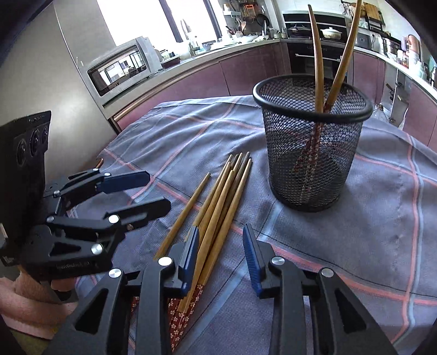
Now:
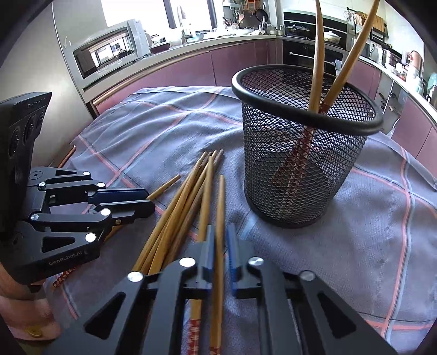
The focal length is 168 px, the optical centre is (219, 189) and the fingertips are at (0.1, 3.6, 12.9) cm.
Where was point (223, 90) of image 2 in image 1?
[240, 99]
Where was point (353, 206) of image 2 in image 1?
[364, 189]
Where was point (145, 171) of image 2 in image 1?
[178, 176]
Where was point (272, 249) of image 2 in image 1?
[297, 230]
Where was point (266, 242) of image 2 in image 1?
[292, 224]
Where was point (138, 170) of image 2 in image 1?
[171, 175]
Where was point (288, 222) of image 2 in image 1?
[308, 207]
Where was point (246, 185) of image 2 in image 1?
[271, 179]
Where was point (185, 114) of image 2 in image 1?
[208, 123]
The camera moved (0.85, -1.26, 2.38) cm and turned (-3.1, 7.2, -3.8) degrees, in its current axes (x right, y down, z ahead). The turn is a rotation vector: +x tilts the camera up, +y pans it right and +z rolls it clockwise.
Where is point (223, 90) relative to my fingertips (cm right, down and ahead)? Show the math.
Same point in image 1: (240, 99)
Lens distortion: too large to triangulate
Estimated depth ≈ 26.6 cm
Right of the camera ≈ 0.8 cm
Down from the camera ≈ -17.9 cm
From the fingertips = (right, down, depth) − fingertips = (0.8, -17.9, 26.6) − (0.1, 3.6, 12.9) = (0.7, -21.5, 13.7) cm
Between the fingers? no
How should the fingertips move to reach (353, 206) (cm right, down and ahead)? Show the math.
Same point in image 1: (364, 189)
Lens distortion: too large to triangulate
Estimated depth ≈ 11.9 cm
Right of the camera ≈ 12.5 cm
Down from the camera ≈ 1.6 cm
From the fingertips = (right, down, depth) − fingertips = (12.5, 1.6, 11.9) − (0.1, 3.6, 12.9) = (12.4, -2.0, -1.0) cm
Between the fingers? no
